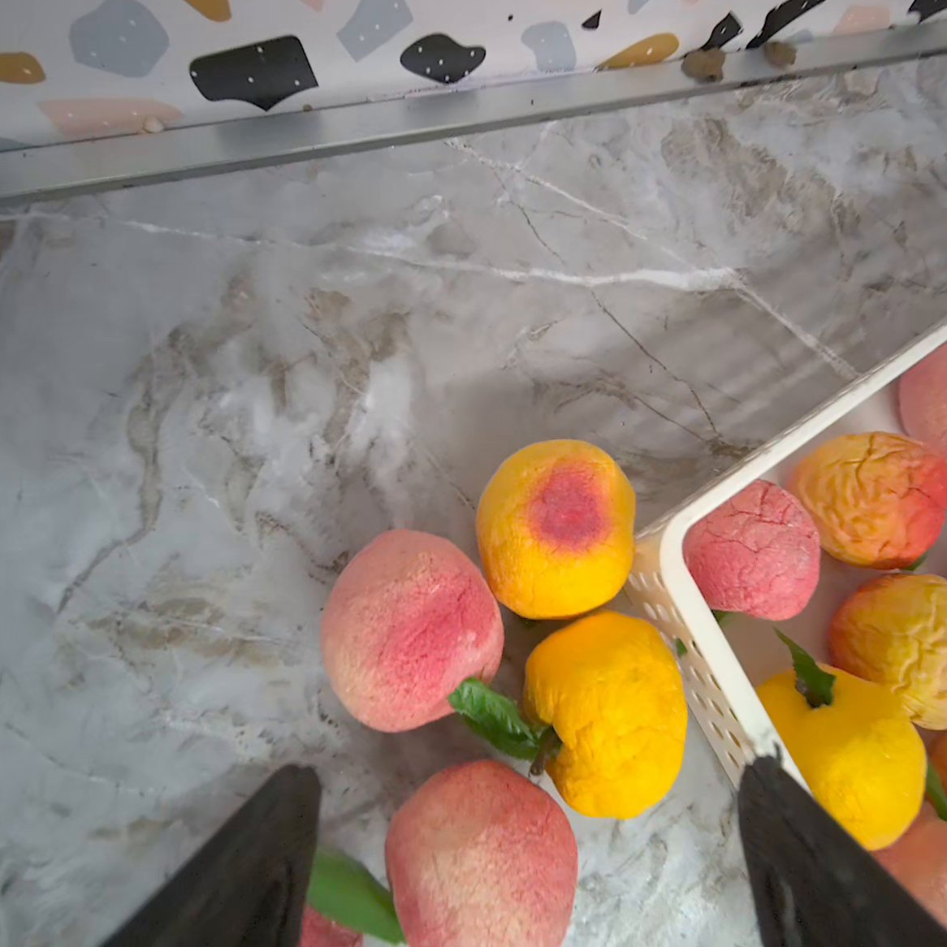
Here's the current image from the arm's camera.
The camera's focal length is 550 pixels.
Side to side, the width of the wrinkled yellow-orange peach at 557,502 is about 0.062 m.
